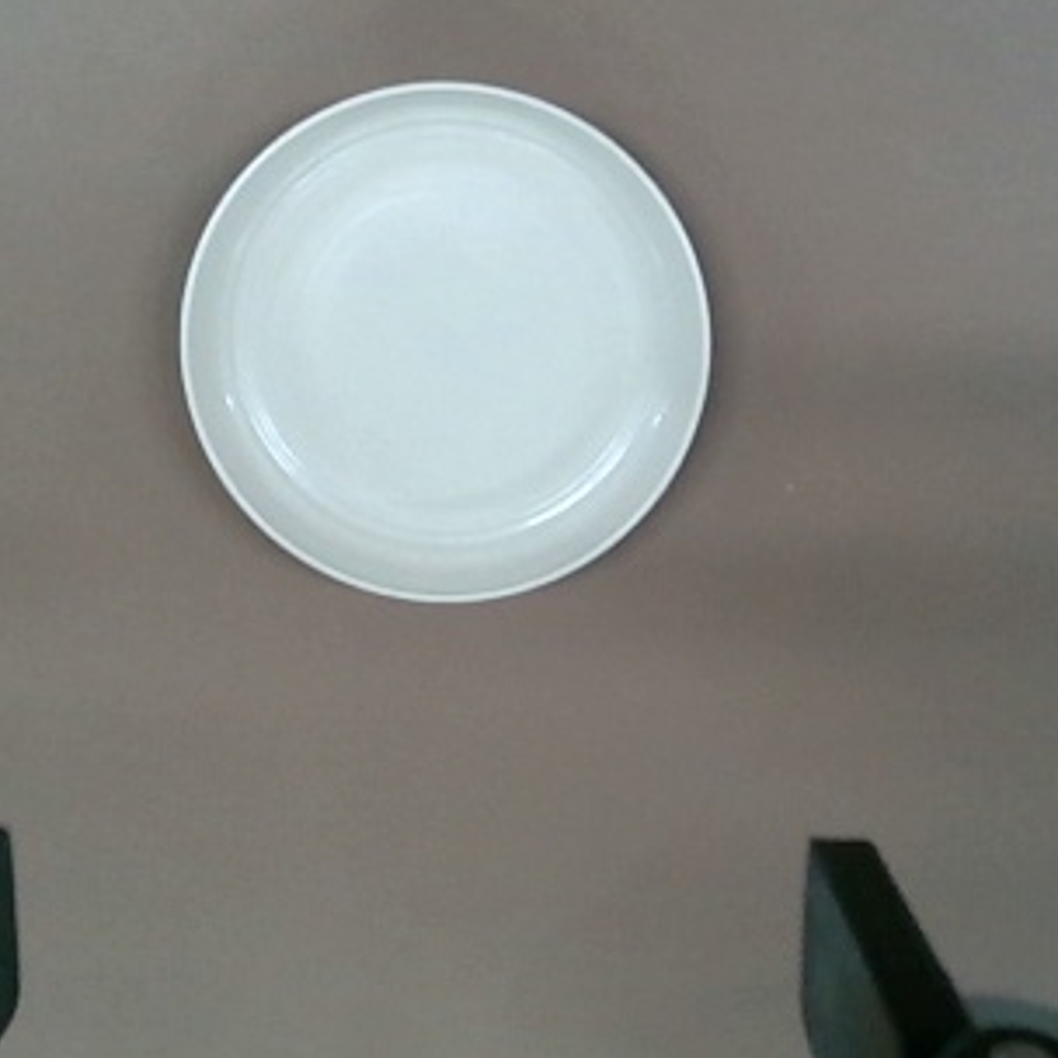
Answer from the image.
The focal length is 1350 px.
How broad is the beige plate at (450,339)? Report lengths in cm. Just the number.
20.0

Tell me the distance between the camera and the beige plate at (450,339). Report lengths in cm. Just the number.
52.4

